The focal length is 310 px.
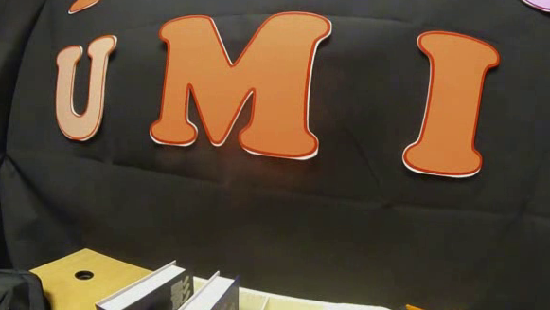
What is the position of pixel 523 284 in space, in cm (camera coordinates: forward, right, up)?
(46.1, 57.0, -32.9)

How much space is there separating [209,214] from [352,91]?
0.40m

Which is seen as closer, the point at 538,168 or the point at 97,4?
the point at 538,168

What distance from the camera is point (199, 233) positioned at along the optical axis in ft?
2.13

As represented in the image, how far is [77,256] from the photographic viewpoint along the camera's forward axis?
0.75 m

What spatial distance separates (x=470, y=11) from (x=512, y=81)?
6.82 inches

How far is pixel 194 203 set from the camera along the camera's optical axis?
0.63m

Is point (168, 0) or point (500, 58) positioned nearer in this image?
point (500, 58)

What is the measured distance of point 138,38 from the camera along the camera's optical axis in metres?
0.61

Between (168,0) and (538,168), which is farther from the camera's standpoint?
(168,0)

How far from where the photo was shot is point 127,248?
73.0 centimetres

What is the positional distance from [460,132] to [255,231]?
0.46 meters

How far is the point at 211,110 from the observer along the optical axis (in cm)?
57.3

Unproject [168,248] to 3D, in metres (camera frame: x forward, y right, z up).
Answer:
(0.686, -0.267, -0.254)

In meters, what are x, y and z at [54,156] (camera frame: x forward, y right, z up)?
(0.744, -0.674, 0.013)

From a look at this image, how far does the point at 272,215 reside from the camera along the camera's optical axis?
58.9cm

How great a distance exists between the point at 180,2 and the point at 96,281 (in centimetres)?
78.3

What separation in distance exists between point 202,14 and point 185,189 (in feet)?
1.39

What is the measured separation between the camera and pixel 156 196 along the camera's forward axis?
65.9 centimetres

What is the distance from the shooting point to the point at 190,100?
22.90 inches

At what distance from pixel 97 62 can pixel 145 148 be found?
0.30 meters
